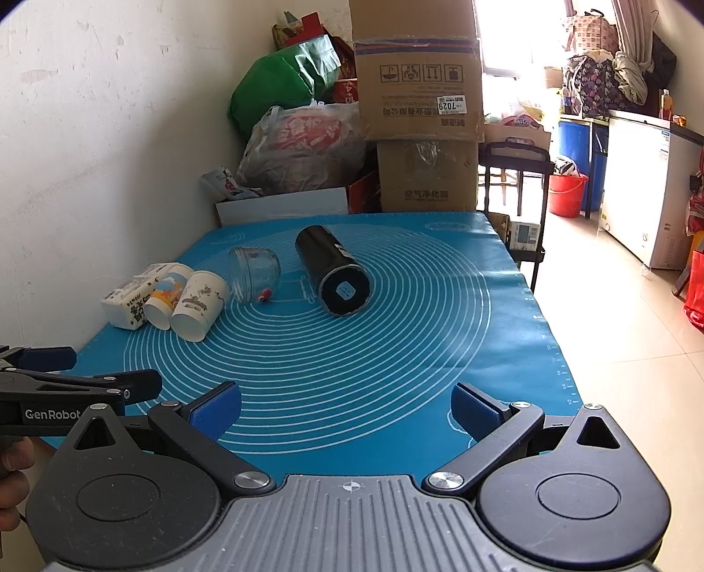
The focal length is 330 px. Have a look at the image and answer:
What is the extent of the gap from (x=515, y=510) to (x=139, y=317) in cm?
51.6

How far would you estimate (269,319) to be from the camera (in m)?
0.42

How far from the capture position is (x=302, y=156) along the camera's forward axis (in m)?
0.75

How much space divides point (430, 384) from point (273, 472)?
0.16 m

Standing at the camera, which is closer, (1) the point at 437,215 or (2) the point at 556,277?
(1) the point at 437,215

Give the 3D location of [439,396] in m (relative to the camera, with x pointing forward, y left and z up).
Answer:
(0.283, -0.078, -0.079)

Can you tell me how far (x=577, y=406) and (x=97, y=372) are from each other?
22.70 inches

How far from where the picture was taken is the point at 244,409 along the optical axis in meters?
0.29

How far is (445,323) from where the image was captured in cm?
37.2

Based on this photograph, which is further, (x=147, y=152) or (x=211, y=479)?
(x=147, y=152)

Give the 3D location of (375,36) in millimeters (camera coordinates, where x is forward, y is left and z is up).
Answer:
(491, -45, 543)

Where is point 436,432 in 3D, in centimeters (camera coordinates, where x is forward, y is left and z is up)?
(25.1, -6.9, -10.2)

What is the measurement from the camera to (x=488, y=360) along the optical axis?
31.2cm

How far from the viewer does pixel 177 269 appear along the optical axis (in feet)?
1.46

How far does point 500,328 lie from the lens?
0.35 metres

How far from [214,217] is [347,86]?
2.145 ft

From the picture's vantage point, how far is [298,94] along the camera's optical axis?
2.444 feet

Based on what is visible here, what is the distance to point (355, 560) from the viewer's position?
38mm

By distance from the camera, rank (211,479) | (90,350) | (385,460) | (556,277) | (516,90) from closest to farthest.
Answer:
1. (211,479)
2. (385,460)
3. (90,350)
4. (516,90)
5. (556,277)

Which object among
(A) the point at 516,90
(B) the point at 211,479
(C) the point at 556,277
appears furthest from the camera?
(C) the point at 556,277

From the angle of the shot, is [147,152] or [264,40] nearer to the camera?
[147,152]

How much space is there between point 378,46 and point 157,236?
60.8cm

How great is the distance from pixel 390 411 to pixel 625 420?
0.83 metres
